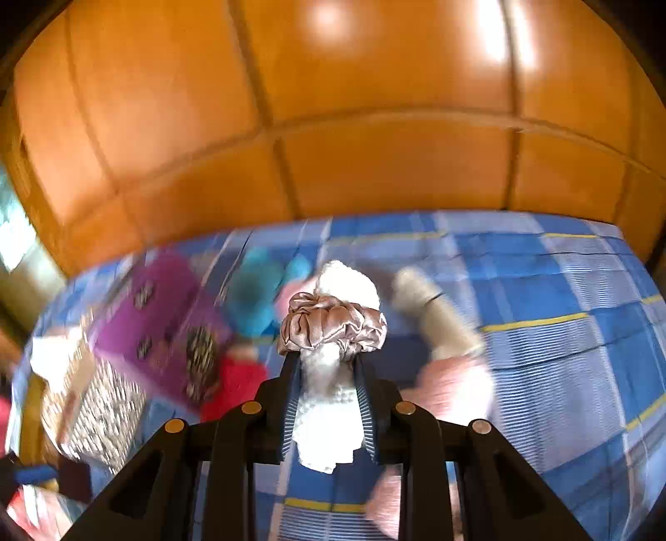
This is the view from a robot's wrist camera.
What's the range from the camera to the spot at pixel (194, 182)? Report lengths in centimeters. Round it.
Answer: 40 cm.
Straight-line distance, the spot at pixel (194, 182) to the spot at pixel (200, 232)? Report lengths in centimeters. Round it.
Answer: About 12 cm, straight-line.
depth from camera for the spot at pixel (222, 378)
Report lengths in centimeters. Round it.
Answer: That's 20 cm.
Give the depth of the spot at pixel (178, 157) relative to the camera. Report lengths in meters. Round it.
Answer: It's 0.36 m away.
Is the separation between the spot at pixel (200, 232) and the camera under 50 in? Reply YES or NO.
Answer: YES
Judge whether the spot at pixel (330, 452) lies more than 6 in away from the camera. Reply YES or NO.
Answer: NO
